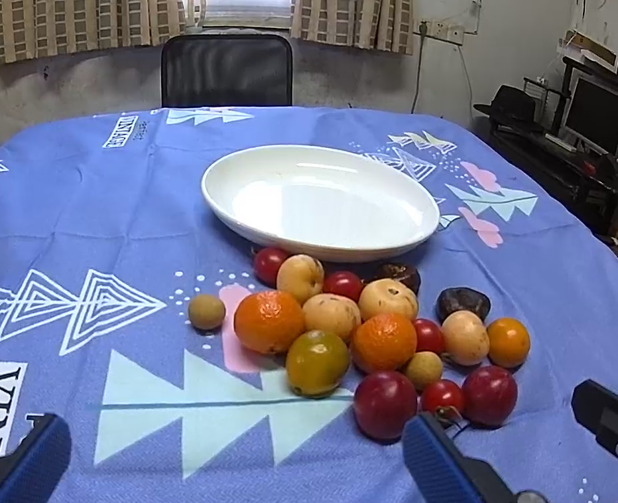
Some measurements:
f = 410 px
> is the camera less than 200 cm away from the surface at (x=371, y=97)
yes
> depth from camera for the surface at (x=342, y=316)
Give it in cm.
27.1 cm.
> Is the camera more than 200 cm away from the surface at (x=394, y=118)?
no
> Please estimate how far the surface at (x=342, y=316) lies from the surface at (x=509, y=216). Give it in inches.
Roughly 15.0 in in a straight line.
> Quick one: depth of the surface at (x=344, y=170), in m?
0.529 m.
